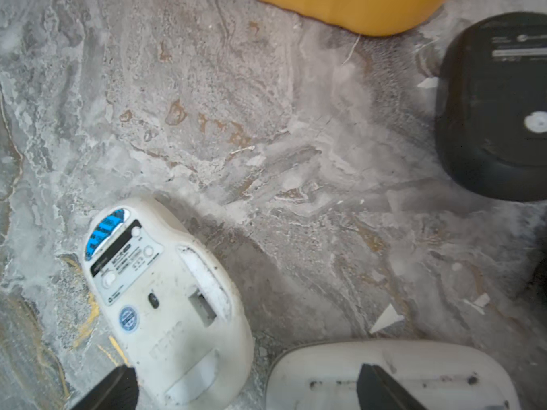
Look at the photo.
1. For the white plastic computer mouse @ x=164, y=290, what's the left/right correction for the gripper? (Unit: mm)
Left by 41 millimetres.
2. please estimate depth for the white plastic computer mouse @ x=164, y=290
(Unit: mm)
126 millimetres.
